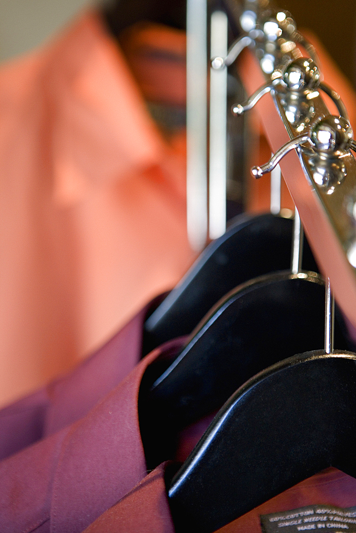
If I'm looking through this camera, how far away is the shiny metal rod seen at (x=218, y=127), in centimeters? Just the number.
45.6
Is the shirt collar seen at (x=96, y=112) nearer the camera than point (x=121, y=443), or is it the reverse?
point (x=121, y=443)
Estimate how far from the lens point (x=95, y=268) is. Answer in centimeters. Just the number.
42.4
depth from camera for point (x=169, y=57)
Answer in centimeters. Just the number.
48.8
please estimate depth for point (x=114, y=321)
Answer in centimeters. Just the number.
42.7
